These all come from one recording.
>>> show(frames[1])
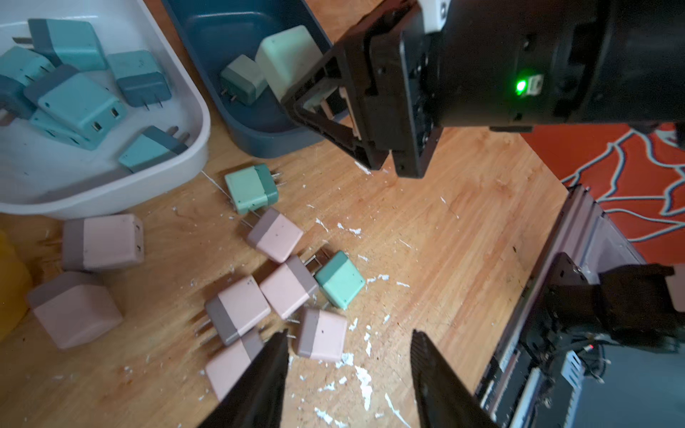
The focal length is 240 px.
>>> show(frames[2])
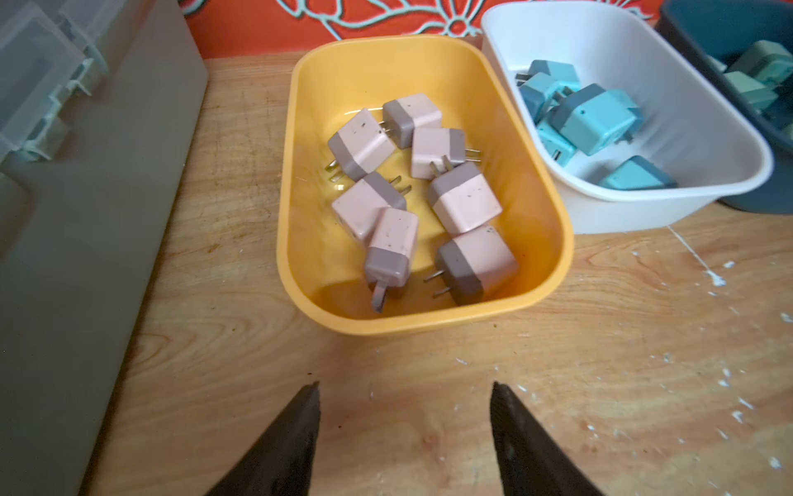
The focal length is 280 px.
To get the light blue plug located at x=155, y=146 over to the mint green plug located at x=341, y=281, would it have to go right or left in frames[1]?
right

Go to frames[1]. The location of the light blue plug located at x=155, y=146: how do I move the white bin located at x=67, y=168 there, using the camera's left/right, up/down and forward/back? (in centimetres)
7.7 to the right, 2.1 up, 0.7 forward

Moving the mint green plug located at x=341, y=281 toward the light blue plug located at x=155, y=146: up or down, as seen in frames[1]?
up

